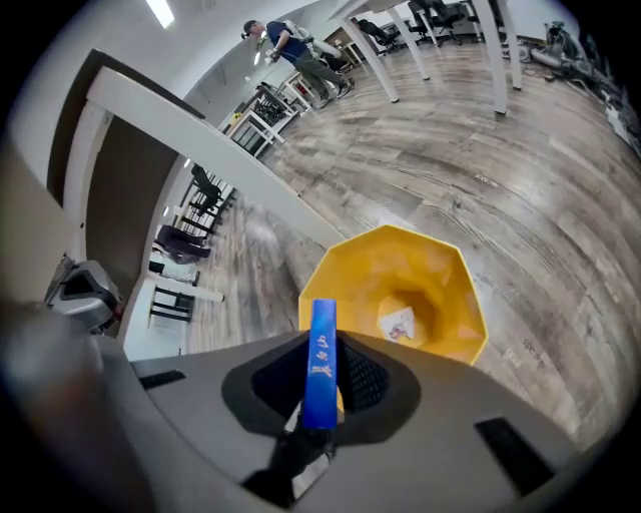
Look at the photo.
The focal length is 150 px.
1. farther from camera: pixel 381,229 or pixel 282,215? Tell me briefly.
Pixel 282,215, it's more distant.
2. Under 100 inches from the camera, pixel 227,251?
yes
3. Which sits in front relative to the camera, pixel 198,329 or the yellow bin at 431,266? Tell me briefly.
The yellow bin at 431,266, by the look of it.
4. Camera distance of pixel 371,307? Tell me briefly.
It's about 15.4 inches away.
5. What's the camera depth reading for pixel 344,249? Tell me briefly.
The camera is 9.2 inches from pixel 344,249.
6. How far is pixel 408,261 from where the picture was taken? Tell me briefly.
Depth: 9.3 inches.
